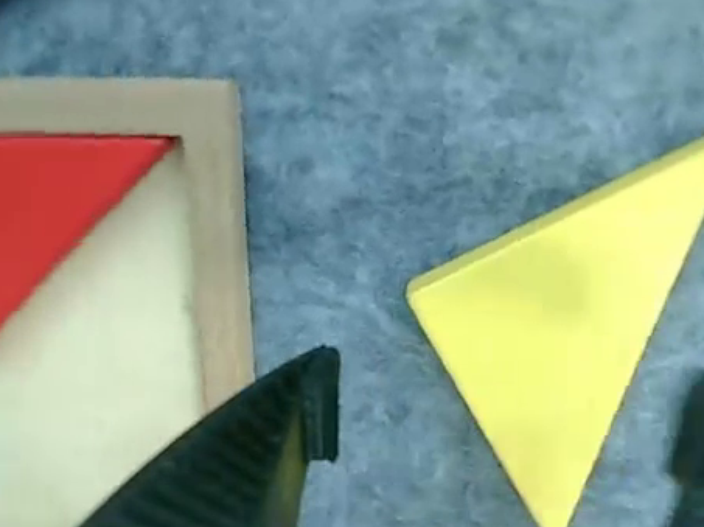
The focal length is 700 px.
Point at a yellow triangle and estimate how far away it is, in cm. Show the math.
Position in the image: (540, 321)
Endpoints: (456, 258), (645, 342)
Size in the image = √((645 − 456)² + (342 − 258)²) = 207 px
Real size ≈ 4.2 cm
Depth = focal length × real size / size in the image = 700 × 4.2 / 207 = 14.2 cm
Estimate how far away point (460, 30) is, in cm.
13.4
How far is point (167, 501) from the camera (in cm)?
8.7
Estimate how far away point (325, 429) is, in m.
0.112
